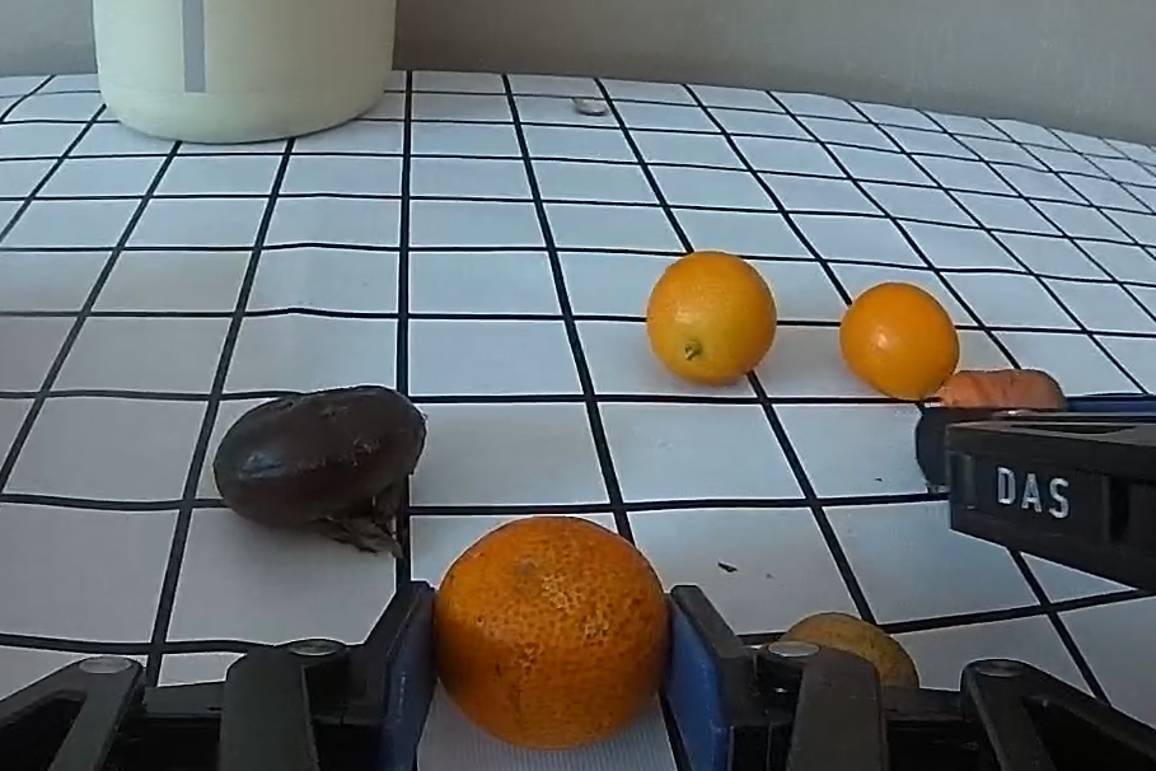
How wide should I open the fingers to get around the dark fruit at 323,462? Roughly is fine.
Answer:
38mm.
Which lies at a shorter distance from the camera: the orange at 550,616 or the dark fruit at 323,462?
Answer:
The orange.
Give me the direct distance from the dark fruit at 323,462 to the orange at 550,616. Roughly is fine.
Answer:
63mm.
